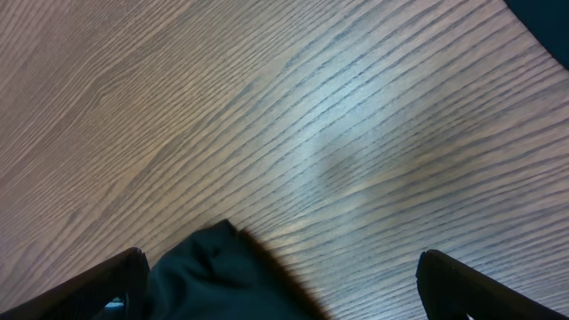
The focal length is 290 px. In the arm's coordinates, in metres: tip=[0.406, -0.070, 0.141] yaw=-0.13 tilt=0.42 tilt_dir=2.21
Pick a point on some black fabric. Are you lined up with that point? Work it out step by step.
Black fabric: pixel (544, 19)
Spot straight below the gripper: (336, 178)
Offset right in the image ≈ 0.127 m
Offset up in the image ≈ 0.112 m
Image right, in the arm's axes = (cos(yaw), sin(yaw)) = (cos(-0.13), sin(-0.13)) = (0.992, -0.130)
Image up, in the arm's axes = (-sin(yaw), cos(yaw)) = (0.130, 0.992)
Move = offset right * image right + offset up * image up = 0.127 * (0.992, -0.130) + 0.112 * (0.130, 0.992) = (0.141, 0.095) m
Target = tip + move = (0.406, -0.070) + (0.141, 0.095) = (0.547, 0.025) m
Length of the move = sqrt(0.141^2 + 0.095^2) = 0.170 m
Lined up (within 0.02 m)? 0.170 >= 0.02, so no
